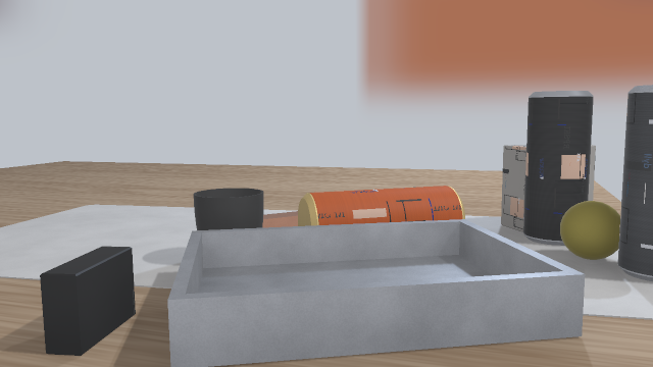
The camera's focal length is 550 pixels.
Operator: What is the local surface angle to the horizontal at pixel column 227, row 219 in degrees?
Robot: about 86°
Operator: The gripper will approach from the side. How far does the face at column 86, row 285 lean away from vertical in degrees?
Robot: about 0°
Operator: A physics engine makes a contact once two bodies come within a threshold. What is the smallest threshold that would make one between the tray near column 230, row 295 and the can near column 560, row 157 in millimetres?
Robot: about 95 mm
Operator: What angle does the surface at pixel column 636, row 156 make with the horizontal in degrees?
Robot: about 90°
